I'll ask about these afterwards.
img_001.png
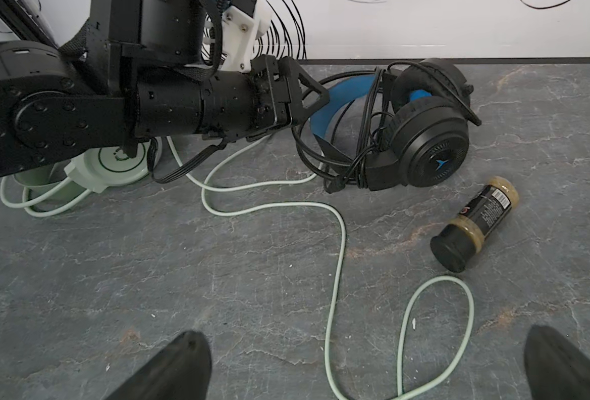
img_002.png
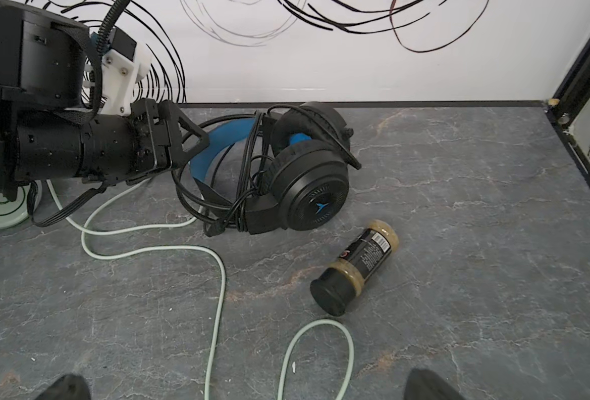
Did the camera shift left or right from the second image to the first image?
left

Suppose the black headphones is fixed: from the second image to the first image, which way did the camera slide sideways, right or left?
left

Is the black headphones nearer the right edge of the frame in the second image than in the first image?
no

